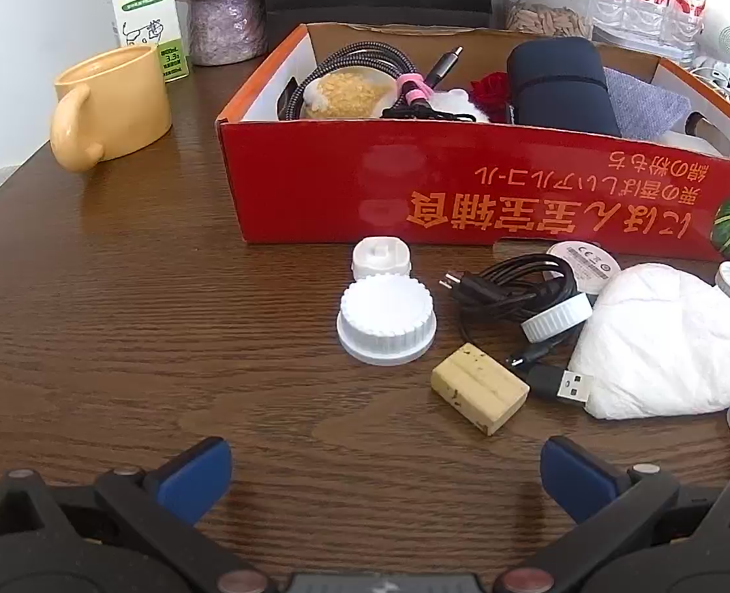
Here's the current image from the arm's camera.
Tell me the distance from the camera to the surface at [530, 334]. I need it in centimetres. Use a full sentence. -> From where the picture was taken, the surface at [530, 334] is about 18.6cm away.
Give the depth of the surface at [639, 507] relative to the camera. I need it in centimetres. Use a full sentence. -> Along the camera's viewing axis, the surface at [639, 507] is 7.2cm out.
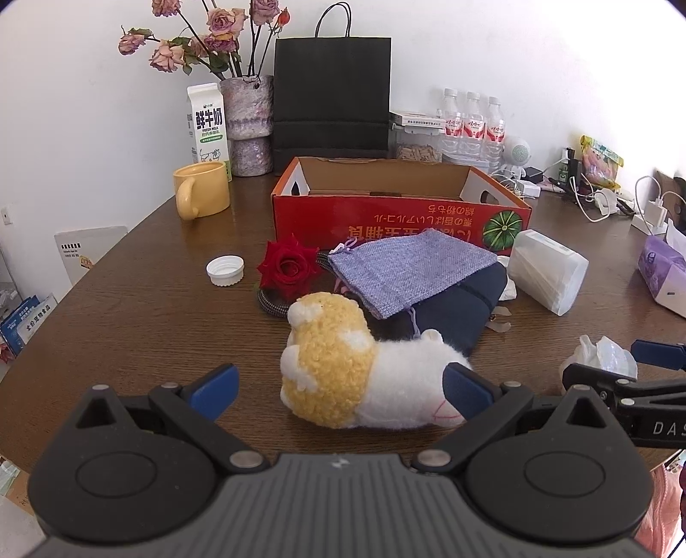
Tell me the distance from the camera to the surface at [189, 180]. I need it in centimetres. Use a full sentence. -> From where the picture was taken, the surface at [189, 180] is about 43.7cm away.
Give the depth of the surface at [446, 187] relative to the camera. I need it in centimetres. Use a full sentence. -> Along the camera's viewing axis, the surface at [446, 187] is 56.1cm out.
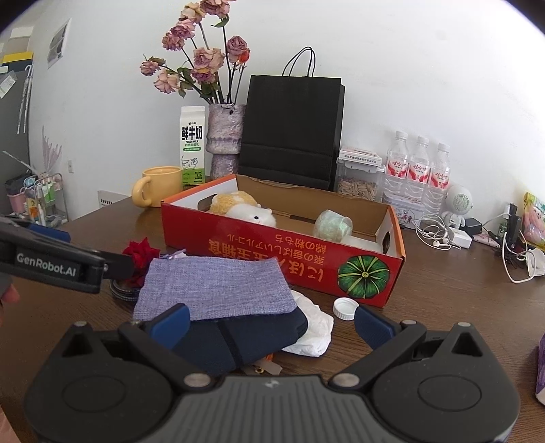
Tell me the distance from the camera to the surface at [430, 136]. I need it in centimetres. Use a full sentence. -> From where the picture was taken, the surface at [430, 136] is about 54.7cm away.
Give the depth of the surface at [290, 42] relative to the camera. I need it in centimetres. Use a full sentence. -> Along the camera's viewing axis, the surface at [290, 42] is 57.3cm out.
